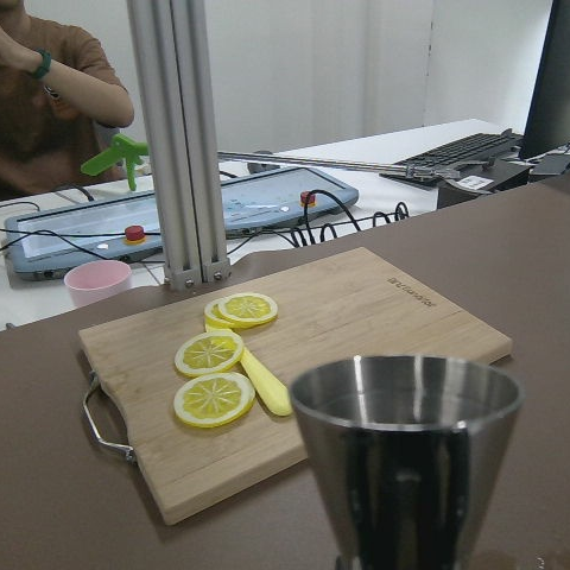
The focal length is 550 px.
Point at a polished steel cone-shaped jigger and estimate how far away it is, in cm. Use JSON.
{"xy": [406, 434], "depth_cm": 13.6}
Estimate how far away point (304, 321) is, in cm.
53.3
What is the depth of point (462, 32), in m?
2.368
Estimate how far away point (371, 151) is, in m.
1.452
